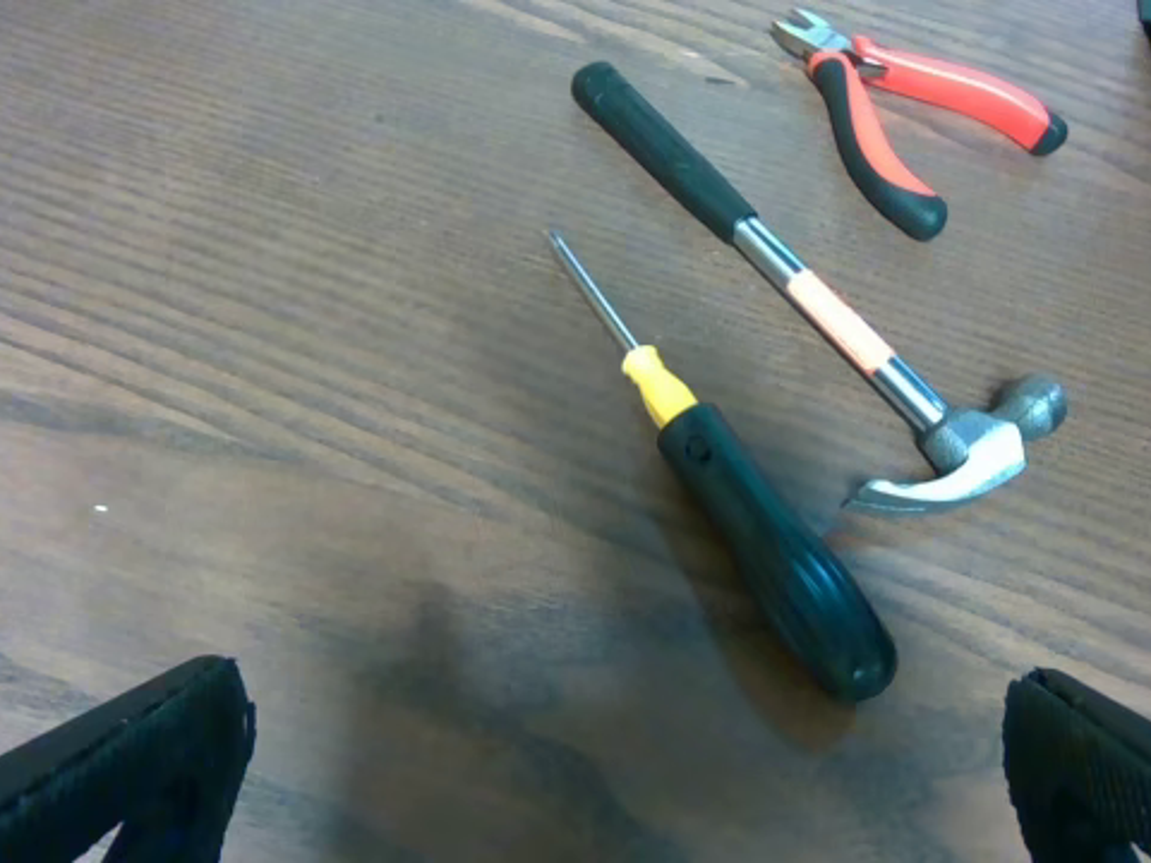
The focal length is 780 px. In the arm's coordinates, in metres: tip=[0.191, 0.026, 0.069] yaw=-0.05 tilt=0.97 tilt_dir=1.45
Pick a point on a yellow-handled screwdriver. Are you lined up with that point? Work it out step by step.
Yellow-handled screwdriver: at (804, 588)
Going straight down, the gripper lands at: (588, 773)
Error right in the picture ≈ 0.044 m
Error up in the picture ≈ 0.036 m
Picture right, in the arm's axes = (cos(yaw), sin(yaw)) = (cos(-0.05), sin(-0.05)) = (0.999, -0.050)
Picture up, in the arm's axes = (-sin(yaw), cos(yaw)) = (0.050, 0.999)
Move = error right × picture right + error up × picture up = 0.044 × (0.999, -0.050) + 0.036 × (0.050, 0.999) = (0.046, 0.034) m
Goal = tip + move = (0.191, 0.026) + (0.046, 0.034) = (0.237, 0.060) m
Length of the move = √(0.046² + 0.034²) = 0.057 m
Lined up (within 0.02 m)? 0.057 ≥ 0.02, so no
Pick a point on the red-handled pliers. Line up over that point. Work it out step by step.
Red-handled pliers: at (847, 61)
Going straight down, the gripper lands at: (588, 773)
Error right in the picture ≈ 0.081 m
Error up in the picture ≈ 0.227 m
Picture right, in the arm's axes = (cos(yaw), sin(yaw)) = (cos(-0.05), sin(-0.05)) = (0.999, -0.050)
Picture up, in the arm's axes = (-sin(yaw), cos(yaw)) = (0.050, 0.999)
Move = error right × picture right + error up × picture up = 0.081 × (0.999, -0.050) + 0.227 × (0.050, 0.999) = (0.092, 0.223) m
Goal = tip + move = (0.191, 0.026) + (0.092, 0.223) = (0.283, 0.249) m
Length of the move = √(0.092² + 0.223²) = 0.241 m
Already lined up (within 0.02 m)? 0.241 ≥ 0.02, so no
